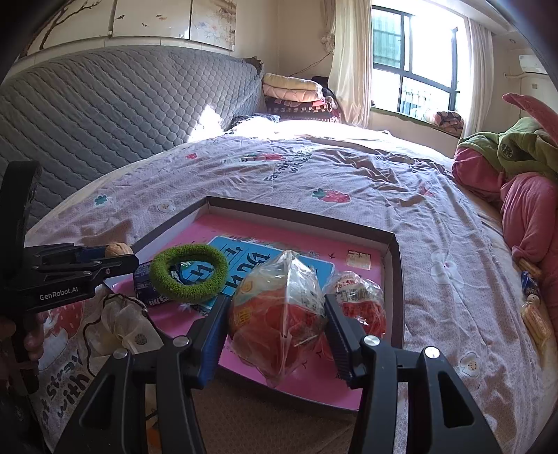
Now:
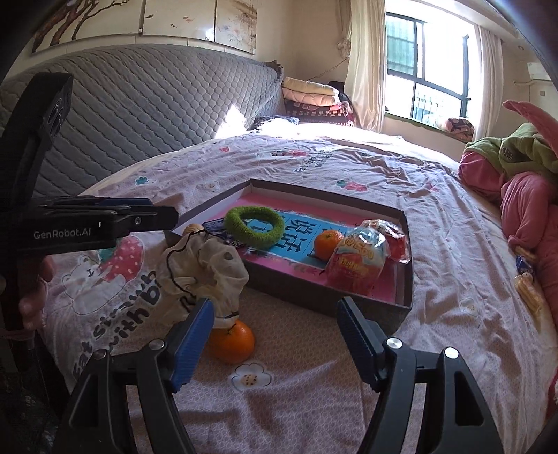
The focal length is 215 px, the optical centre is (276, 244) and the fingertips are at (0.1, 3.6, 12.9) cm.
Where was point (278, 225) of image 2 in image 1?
[219, 269]
